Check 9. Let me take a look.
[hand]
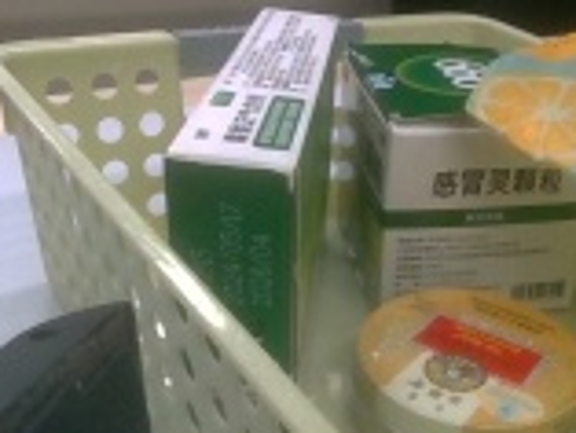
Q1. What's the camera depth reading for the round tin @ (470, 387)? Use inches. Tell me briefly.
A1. Close to 8.5 in.

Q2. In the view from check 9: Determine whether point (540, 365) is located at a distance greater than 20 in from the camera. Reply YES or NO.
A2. NO.

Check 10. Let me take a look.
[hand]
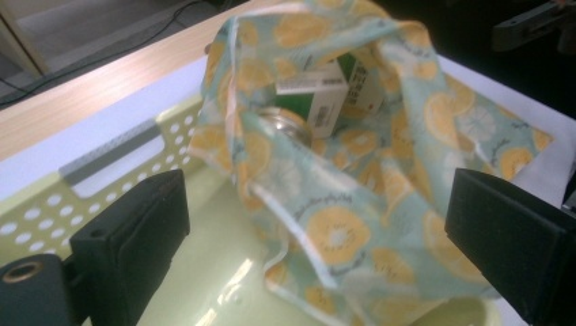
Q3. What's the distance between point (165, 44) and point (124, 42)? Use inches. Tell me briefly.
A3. 49.7 in or so.

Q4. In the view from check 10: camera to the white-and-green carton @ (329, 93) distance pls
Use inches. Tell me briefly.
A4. 11.9 in or so.

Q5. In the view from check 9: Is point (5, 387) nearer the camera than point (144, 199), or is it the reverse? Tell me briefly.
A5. point (5, 387)

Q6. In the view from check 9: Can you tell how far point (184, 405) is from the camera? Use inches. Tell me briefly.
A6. It's roughly 7.1 in from the lens.

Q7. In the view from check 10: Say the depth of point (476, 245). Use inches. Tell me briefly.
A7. Point (476, 245) sits about 3.3 in away.

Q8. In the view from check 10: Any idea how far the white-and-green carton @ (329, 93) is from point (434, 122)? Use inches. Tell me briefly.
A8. Roughly 4.3 in in a straight line.

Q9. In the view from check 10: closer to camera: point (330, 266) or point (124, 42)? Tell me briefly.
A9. That would be point (330, 266).

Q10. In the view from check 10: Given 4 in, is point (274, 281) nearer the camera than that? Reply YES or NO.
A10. NO.

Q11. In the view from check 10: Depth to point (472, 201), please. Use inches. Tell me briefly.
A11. Roughly 3.3 in from the viewpoint.

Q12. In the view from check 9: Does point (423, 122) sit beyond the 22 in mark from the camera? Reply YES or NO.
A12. NO.

